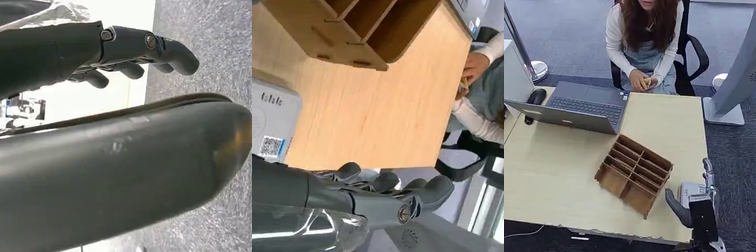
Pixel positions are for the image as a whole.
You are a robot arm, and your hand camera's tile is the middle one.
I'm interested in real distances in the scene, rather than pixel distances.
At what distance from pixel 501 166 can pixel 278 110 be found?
10.879ft

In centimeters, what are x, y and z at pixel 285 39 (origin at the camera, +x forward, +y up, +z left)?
(28.4, 9.8, 10.6)

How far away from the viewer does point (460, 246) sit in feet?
3.36

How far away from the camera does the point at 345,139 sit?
39.3 cm

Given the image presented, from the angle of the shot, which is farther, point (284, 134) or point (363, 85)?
point (363, 85)

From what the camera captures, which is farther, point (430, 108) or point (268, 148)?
point (430, 108)

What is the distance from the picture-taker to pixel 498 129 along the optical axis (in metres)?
0.88

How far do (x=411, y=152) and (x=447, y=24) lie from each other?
28.3 centimetres

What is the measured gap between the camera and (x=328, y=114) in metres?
0.36

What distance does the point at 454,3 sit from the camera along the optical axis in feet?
1.61

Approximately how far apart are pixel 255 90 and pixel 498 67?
831 mm

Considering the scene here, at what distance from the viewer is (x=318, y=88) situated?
334 millimetres

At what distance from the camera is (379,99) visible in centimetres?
42.8

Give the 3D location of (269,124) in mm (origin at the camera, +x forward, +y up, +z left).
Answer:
(265, 2, 115)

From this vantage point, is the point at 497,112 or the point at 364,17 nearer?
the point at 364,17

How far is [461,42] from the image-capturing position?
1.914 ft

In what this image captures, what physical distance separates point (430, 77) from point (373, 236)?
1536 mm

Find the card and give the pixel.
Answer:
(462, 86)
